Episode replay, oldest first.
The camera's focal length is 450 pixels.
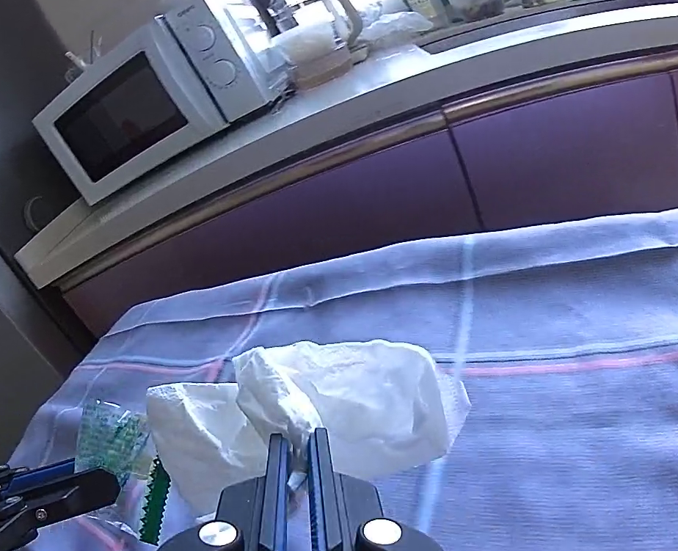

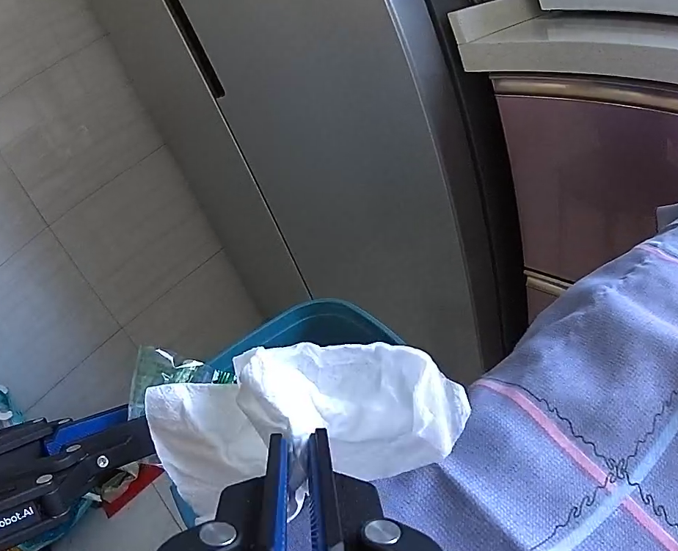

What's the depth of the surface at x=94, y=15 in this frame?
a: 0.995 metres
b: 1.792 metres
a
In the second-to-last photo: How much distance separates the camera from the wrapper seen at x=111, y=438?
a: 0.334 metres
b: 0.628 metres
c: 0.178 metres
c
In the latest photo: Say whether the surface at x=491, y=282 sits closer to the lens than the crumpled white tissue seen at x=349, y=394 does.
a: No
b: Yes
a
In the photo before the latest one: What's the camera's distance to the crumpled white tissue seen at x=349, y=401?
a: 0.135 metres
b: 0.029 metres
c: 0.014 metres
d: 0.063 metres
a
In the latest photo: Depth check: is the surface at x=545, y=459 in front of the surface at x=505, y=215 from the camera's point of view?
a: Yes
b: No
a
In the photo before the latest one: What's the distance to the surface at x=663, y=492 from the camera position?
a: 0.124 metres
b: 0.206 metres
a
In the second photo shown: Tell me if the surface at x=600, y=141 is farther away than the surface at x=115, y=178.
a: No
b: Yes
a
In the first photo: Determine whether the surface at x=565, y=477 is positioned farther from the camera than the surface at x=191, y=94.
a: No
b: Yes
a
